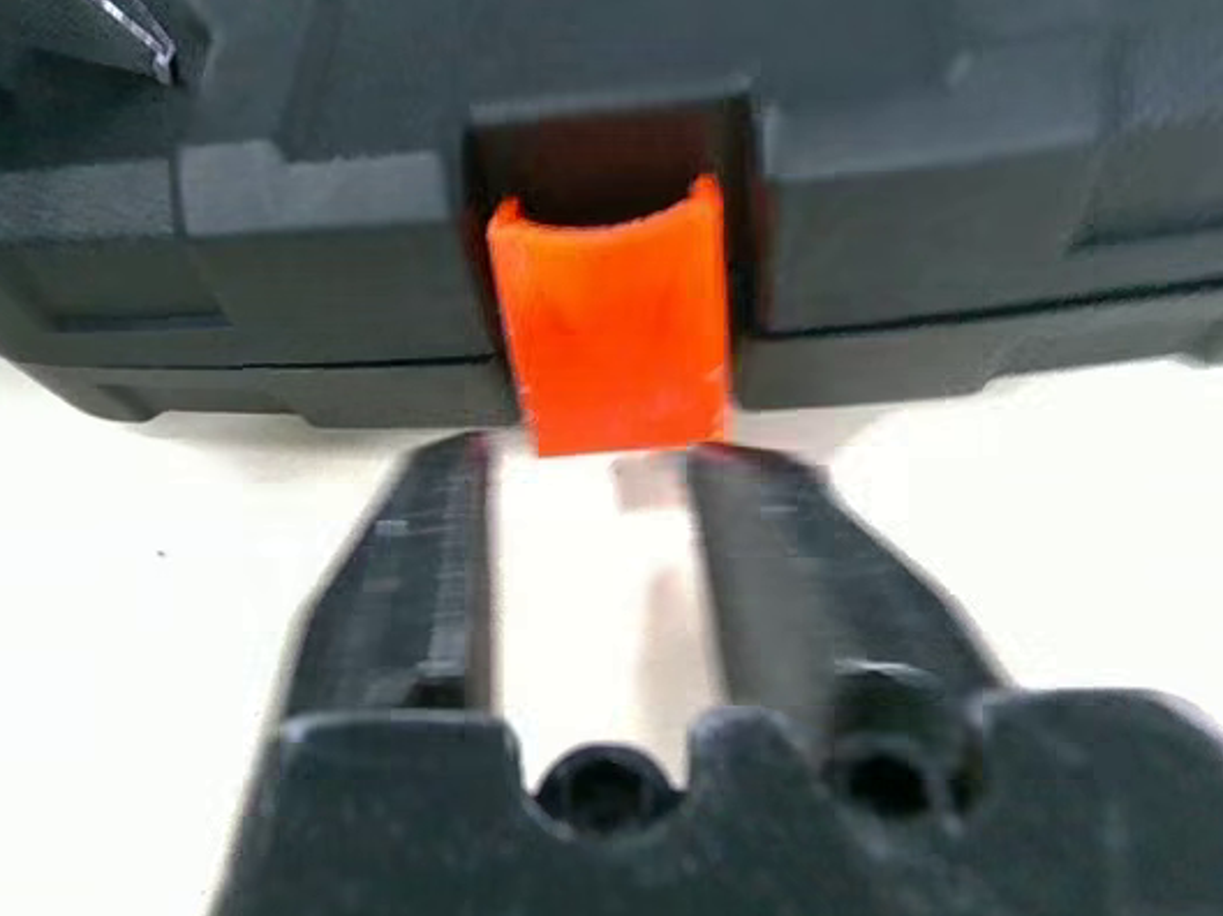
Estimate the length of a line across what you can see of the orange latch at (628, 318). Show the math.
Physical size ≈ 2.9 cm
Opposite edges: (506, 333), (727, 307)
Size in pixels = √((727 − 506)² + (333 − 307)²) = 223 px
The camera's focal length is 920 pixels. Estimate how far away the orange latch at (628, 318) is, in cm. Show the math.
Distance from the camera = focal length × physical size / size in pixels = 920 × 2.9 / 223 = 12.0 cm
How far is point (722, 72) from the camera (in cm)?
11.2
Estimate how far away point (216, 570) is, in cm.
14.9
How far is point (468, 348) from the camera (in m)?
0.14
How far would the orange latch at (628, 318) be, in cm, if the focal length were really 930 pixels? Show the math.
Distance from the camera = focal length × physical size / size in pixels = 930 × 2.9 / 223 = 12.1 cm
